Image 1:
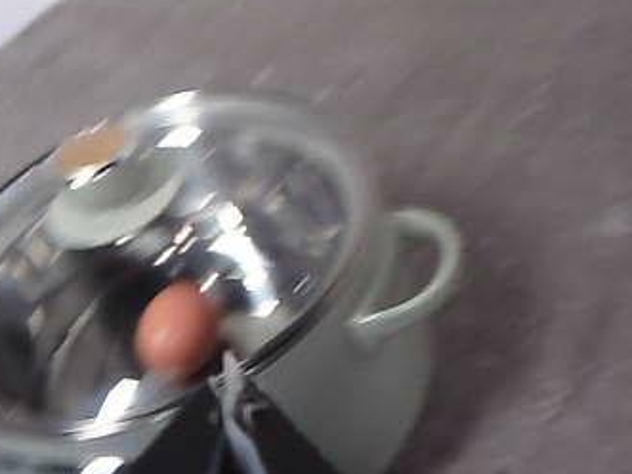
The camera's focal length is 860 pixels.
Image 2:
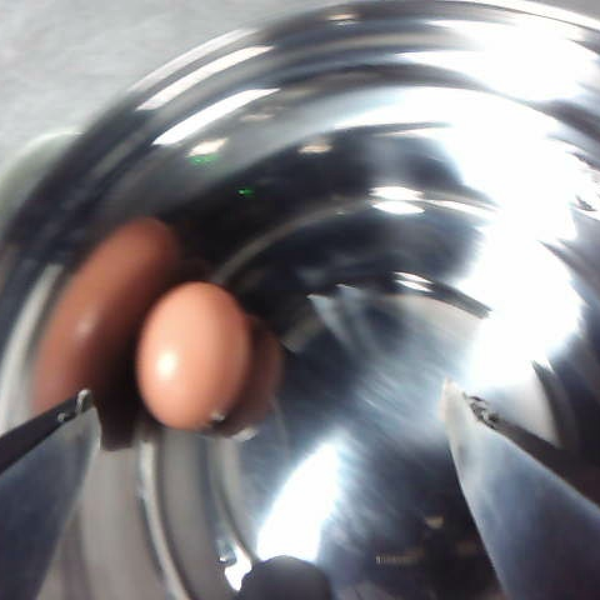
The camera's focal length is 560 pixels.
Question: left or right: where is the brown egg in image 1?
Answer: Left

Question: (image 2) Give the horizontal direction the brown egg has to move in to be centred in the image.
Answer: Right

